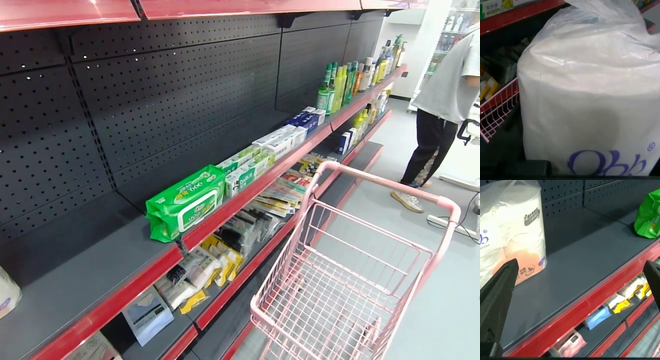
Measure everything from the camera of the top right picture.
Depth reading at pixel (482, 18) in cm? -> about 57.4 cm
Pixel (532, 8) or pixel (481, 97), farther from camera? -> pixel (481, 97)
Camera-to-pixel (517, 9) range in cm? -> about 65.0 cm
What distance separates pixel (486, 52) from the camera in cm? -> about 100.5 cm
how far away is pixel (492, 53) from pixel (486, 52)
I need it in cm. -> about 3.6 cm
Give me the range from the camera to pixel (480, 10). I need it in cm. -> about 55.9 cm
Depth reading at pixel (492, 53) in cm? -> about 100.8 cm
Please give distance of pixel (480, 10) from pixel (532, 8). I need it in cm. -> about 21.2 cm
